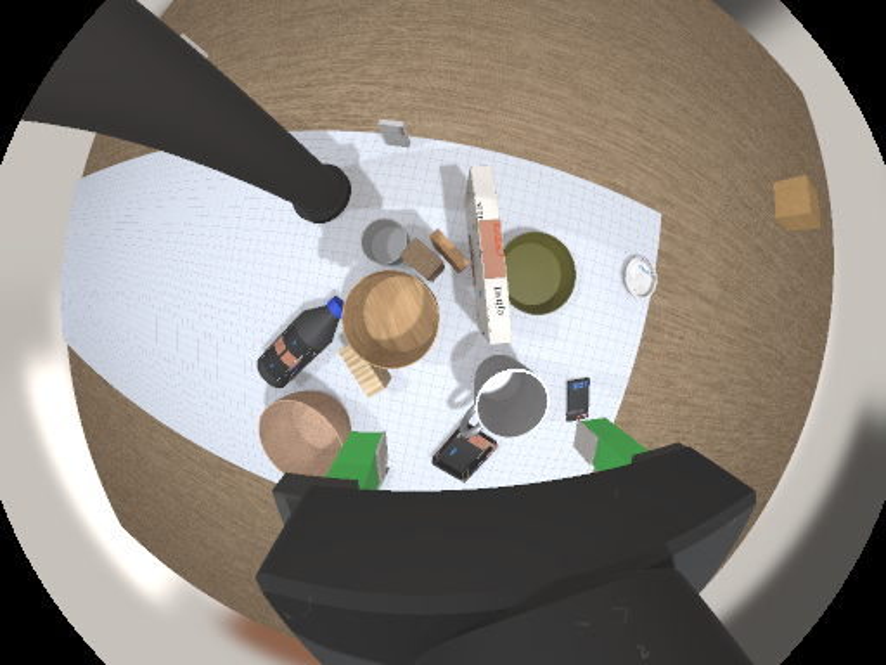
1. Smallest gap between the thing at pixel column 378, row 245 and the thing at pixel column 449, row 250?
About 3.0 cm.
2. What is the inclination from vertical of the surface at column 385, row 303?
About 90°.
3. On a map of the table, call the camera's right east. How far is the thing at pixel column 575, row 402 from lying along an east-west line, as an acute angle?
About 83°.
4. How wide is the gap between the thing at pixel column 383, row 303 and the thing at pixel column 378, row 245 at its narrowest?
About 1.1 cm.
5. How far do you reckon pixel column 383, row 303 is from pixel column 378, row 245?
About 8.2 cm.
